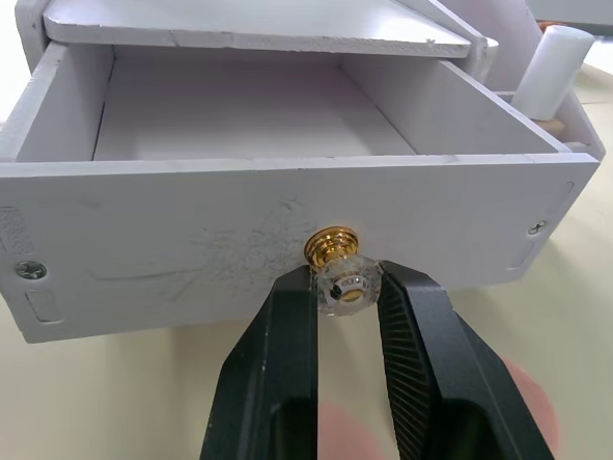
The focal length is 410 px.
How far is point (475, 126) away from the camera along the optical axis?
0.464 feet

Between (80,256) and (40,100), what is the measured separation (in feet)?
0.129

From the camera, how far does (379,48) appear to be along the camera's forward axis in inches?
5.89

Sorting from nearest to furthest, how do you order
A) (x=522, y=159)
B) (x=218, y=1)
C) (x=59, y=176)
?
(x=59, y=176) < (x=522, y=159) < (x=218, y=1)

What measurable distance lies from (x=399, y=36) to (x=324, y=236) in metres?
0.100

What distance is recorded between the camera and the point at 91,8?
12.9 cm

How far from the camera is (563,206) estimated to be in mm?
115

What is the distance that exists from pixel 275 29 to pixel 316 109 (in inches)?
2.41

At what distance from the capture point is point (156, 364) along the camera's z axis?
169 mm

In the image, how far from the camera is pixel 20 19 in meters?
0.117

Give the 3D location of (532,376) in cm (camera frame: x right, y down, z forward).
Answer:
(10.4, 6.7, 18.3)

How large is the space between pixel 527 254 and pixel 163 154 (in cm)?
12.9

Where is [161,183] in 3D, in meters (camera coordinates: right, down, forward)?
(-0.028, -0.009, 0.079)

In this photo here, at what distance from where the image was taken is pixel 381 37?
150 mm

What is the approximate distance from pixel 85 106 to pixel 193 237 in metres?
0.080

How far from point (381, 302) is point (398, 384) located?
0.071ft

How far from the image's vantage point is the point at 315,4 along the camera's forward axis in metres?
0.178

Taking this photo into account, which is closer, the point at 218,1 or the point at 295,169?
the point at 295,169

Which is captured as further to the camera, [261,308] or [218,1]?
[218,1]

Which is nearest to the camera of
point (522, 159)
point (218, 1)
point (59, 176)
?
point (59, 176)

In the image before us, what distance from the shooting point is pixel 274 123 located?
0.180 m

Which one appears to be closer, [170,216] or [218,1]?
[170,216]

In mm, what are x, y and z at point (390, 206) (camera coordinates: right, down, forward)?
(20, -6, 97)
